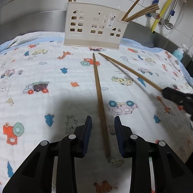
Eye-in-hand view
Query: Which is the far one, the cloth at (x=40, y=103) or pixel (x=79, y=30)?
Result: Pixel (x=79, y=30)
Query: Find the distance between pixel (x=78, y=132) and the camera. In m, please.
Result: ~0.088 metres
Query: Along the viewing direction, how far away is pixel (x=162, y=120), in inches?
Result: ~6.0 inches
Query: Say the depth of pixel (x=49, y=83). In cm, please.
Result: ~15.8 centimetres
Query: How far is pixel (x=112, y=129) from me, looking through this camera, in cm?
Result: ~13.0 centimetres
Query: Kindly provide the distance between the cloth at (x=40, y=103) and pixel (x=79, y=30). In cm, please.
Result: ~22.9 centimetres
